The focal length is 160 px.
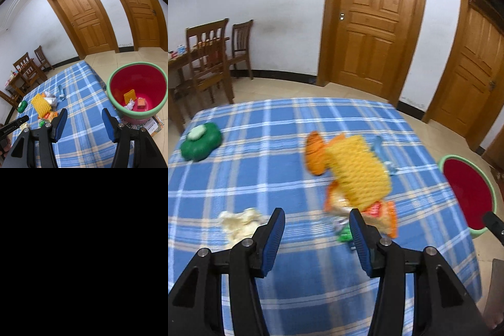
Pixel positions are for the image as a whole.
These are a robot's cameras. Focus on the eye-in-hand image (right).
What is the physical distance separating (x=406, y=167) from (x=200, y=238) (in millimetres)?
343

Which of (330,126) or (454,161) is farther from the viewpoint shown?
(454,161)

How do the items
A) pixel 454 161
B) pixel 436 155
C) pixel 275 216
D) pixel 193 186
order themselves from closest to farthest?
pixel 275 216 < pixel 193 186 < pixel 454 161 < pixel 436 155

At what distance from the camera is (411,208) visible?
0.216m

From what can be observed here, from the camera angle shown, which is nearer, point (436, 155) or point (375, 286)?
point (375, 286)

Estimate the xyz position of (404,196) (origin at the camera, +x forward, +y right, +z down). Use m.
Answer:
(0.228, 0.108, 0.043)

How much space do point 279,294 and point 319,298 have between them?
4.4 cm

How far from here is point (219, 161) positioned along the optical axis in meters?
0.211

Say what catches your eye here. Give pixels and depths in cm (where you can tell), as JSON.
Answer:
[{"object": "bin", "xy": [469, 192]}, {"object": "yellow foam net", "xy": [359, 171]}, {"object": "orange wrapper", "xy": [385, 217], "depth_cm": 18.1}, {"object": "green box", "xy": [202, 143], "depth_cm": 19.9}, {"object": "small green scrap", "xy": [345, 236], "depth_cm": 16.5}, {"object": "worktop", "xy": [279, 181], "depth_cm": 21.1}]

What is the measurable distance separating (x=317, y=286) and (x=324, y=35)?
1.895m

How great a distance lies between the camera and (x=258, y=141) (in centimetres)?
25.3

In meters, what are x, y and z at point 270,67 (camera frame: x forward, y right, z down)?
(1.664, -0.820, -1.345)

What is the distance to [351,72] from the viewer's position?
169.8 centimetres

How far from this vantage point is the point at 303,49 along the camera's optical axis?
143.7cm

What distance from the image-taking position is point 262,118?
0.977ft

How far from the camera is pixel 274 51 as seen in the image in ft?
4.882

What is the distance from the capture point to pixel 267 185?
0.203 metres

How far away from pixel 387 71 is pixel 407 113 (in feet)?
1.787
